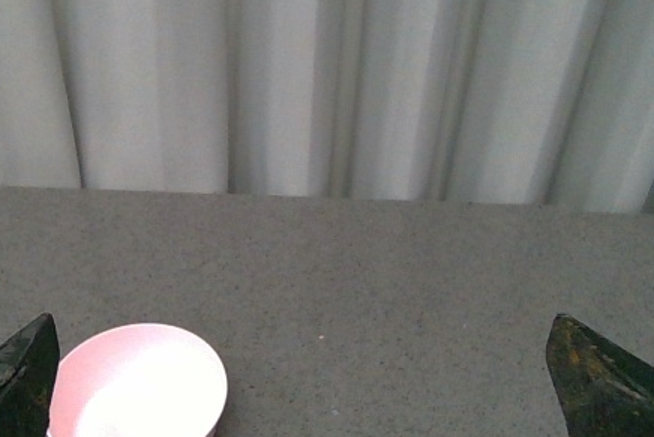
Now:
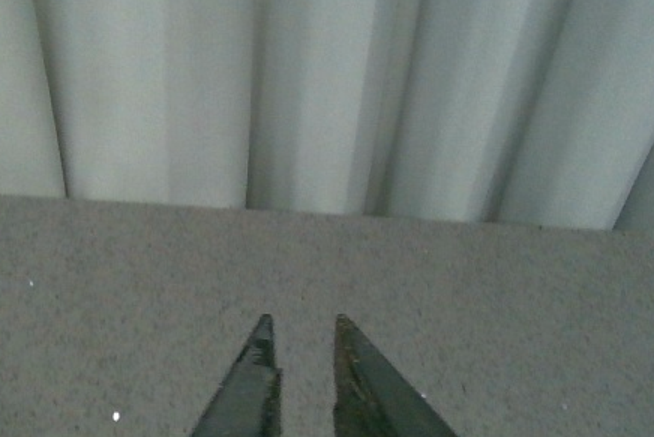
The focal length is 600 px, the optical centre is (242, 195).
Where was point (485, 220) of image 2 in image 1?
[425, 198]
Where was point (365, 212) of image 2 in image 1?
[326, 195]
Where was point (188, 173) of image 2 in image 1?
[179, 164]
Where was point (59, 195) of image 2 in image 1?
[76, 187]
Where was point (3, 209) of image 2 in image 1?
[32, 197]
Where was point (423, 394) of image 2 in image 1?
[354, 317]
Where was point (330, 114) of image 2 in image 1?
[290, 113]
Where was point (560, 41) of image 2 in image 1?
[474, 50]
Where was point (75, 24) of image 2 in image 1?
[87, 47]
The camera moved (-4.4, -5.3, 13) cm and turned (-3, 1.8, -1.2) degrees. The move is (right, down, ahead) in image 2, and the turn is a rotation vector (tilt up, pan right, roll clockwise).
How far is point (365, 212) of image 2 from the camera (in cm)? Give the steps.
Match in image 1: (326, 195)
Lens distortion: small
Corrected for the turn = (326, 195) rotated by (3, -1.8, 1.2) degrees = (307, 165)
Disparity in x = 307 - 365 = -58 px
Pixels from centre = 307 - 242 = 65 px
Depth = (focal length * move right - pixels from centre * move ahead) / disparity = (600 * (-4.4) - 65 * 13) / (-58) = (-2640 - 845) / (-58) = -3485 / (-58) = 60.1 cm
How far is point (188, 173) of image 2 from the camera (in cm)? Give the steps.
Match in image 1: (179, 164)
Lens distortion: small
Corrected for the turn = (179, 164) rotated by (3, -1.8, 1.2) degrees = (161, 131)
Disparity in y = 131 - 173 = -42 px
Pixels from centre = 131 - 195 = -64 px
Depth = (focal length * move down - pixels from centre * move ahead) / disparity = (600 * (-5.3) - (-64) * 13) / (-42) = (-3180 - (-832)) / (-42) = -2348 / (-42) = 55.9 cm
